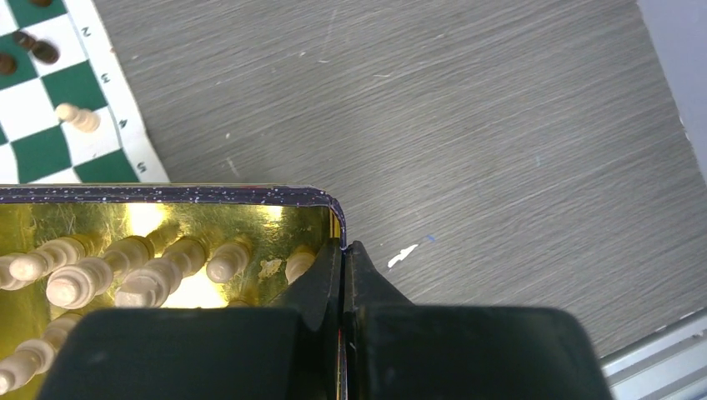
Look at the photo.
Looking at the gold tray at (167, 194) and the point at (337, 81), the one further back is the point at (337, 81).
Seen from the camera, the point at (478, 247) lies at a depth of 11.7 in.
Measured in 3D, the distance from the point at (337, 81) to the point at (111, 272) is 8.0 in.
